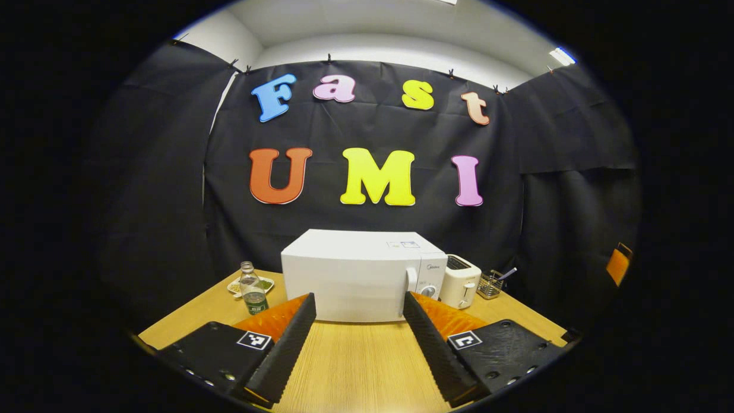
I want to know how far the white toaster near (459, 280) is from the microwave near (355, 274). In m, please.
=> That's roughly 0.309 m.
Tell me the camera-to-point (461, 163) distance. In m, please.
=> Close to 0.854 m.
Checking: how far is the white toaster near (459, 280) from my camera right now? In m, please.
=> Its depth is about 0.464 m.
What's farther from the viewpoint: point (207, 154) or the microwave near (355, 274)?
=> It would be point (207, 154).
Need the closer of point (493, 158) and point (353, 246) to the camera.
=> Point (353, 246) is nearer.
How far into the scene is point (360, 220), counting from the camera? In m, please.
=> I'd estimate 0.857 m.
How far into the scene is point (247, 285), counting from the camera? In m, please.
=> 0.325 m.
